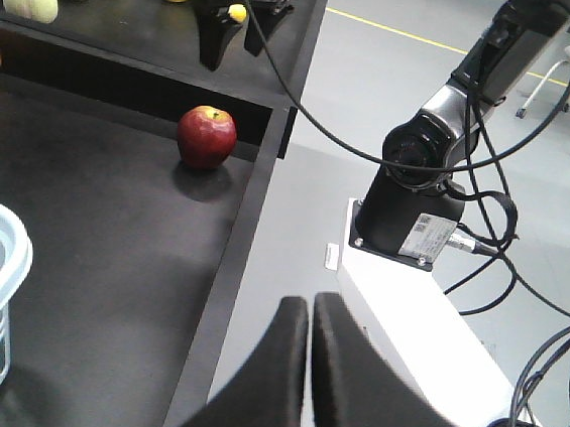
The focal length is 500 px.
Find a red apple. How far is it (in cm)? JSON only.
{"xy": [207, 136], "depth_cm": 63.4}
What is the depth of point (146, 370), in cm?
44.4
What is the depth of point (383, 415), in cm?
7.0
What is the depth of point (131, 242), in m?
0.554
